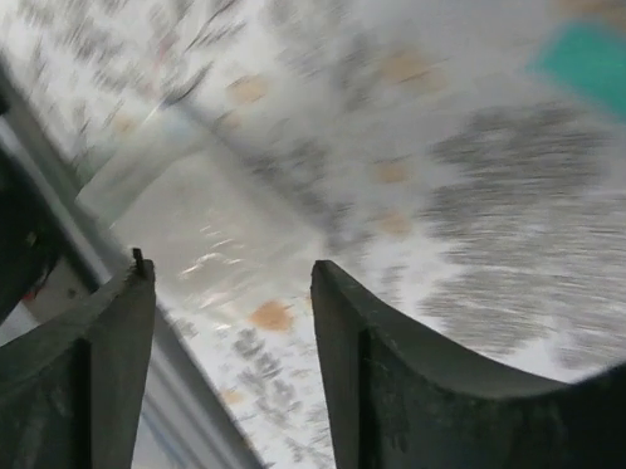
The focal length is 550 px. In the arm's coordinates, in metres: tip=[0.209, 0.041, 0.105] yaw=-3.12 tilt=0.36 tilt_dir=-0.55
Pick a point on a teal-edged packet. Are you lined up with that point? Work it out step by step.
Teal-edged packet: at (620, 73)
Going straight down, the gripper lands at: (307, 102)
Gap right in the picture: about 0.104 m
Gap up in the picture: about 0.029 m
Picture right, in the arm's axes = (cos(yaw), sin(yaw)) = (cos(-3.12), sin(-3.12)) = (-1.000, -0.022)
Picture up, in the arm's axes = (-sin(yaw), cos(yaw)) = (0.022, -1.000)
Move = gap right * picture right + gap up * picture up = 0.104 * (-1.000, -0.022) + 0.029 * (0.022, -1.000) = (-0.103, -0.031) m
New position = tip + move = (0.209, 0.041) + (-0.103, -0.031) = (0.106, 0.010) m
Distance to move = sqrt((-0.103)^2 + (-0.031)^2) = 0.108 m
Lined up (within 0.02 m)? 0.108 >= 0.02, so no
